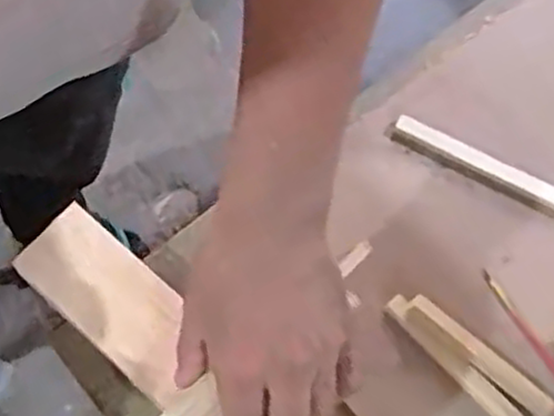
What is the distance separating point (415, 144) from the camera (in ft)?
2.027

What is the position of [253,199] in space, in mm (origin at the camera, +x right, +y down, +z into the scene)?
(-14, -5, 428)

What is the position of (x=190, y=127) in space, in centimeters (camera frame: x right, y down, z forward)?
(-16.0, -14.9, 142.3)

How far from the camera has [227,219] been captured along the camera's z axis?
43.3 cm

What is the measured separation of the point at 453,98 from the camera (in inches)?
25.49

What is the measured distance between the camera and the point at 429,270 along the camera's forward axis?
0.583 meters

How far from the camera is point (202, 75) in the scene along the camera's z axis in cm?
146.2

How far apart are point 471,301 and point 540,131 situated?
0.158m

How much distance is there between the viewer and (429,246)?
0.590m

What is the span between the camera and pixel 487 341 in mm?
576

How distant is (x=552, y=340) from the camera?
58.7cm

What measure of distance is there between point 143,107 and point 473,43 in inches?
33.42

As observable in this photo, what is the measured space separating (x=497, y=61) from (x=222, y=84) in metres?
0.858

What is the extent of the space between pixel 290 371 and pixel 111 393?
0.151 meters

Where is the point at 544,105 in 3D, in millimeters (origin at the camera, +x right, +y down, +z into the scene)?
(207, -83, 663)

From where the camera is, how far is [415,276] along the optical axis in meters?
0.580
